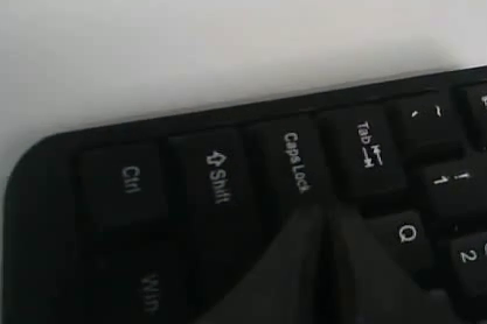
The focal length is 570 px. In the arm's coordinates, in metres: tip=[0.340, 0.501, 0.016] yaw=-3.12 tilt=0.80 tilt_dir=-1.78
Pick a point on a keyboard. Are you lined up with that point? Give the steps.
Keyboard: pixel (137, 220)
Spot straight below the gripper: (297, 291)
Gap right in the image ≈ -0.039 m
Gap up in the image ≈ 0.011 m
Image right, in the arm's axes = (cos(yaw), sin(yaw)) = (cos(-3.12), sin(-3.12)) = (-1.000, -0.022)
Image up, in the arm's axes = (-sin(yaw), cos(yaw)) = (0.022, -1.000)
Move = gap right * image right + gap up * image up = -0.039 * (-1.000, -0.022) + 0.011 * (0.022, -1.000) = (0.039, -0.010) m
Goal = tip + move = (0.340, 0.501) + (0.039, -0.010) = (0.379, 0.491) m
Length of the move = sqrt(0.039^2 + (-0.010)^2) = 0.040 m
Lined up (within 0.02 m)? 0.040 >= 0.02, so no
